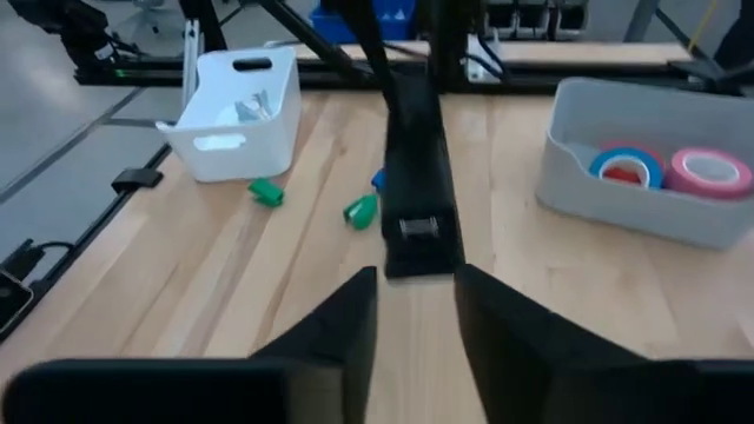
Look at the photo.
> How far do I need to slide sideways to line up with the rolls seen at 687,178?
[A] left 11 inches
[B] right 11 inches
[B] right 11 inches
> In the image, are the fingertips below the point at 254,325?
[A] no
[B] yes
[A] no
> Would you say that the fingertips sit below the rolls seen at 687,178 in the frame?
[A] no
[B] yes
[B] yes
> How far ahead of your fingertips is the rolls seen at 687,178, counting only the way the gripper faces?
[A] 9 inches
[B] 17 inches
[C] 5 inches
[A] 9 inches
